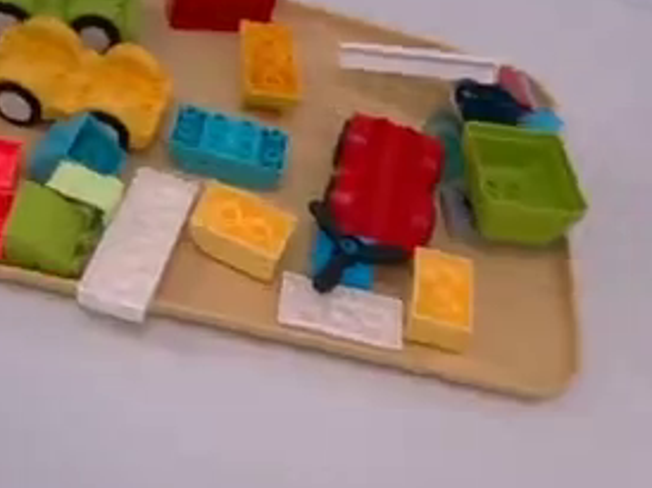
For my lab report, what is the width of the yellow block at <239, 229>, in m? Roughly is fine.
0.05
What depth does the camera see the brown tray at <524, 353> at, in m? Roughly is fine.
0.51
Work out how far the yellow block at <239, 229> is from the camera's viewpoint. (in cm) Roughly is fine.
48
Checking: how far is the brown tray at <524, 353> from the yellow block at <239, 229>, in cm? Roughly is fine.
17
